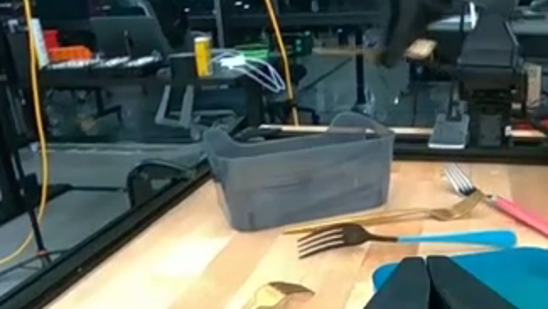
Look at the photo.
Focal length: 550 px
Q: In this picture, how far from the camera is the spot at pixel [240, 9]? Use a full sentence.
A: The estimated depth of the spot at pixel [240, 9] from the camera is 3.66 m.
Q: In this photo, does the spot at pixel [9, 162] lie less than 6 m from the point the shot was taken from?
A: Yep.
Q: What depth would a depth sensor at the camera report for the spot at pixel [135, 276]? Use a full sentence.
A: The spot at pixel [135, 276] appears at a camera distance of 0.51 m.
Q: Pick the farther one: the spot at pixel [186, 146] or the spot at pixel [78, 235]. Use a full sentence.
A: Checking the spot at pixel [186, 146] against the spot at pixel [78, 235], the farther from the camera turns out to be the spot at pixel [186, 146].
Q: What is the depth value of the spot at pixel [24, 176]? Use a full sentence.
A: The distance from the camera to the spot at pixel [24, 176] is 3.00 m.
Q: the depth at the spot at pixel [130, 117]? Use a full sentence.
A: The distance from the camera to the spot at pixel [130, 117] is 3.84 m.
Q: How distant is the spot at pixel [135, 276] from the spot at pixel [78, 235]? Use a full sentence.
A: The distance from the spot at pixel [78, 235] to the spot at pixel [135, 276] is 2.37 m.
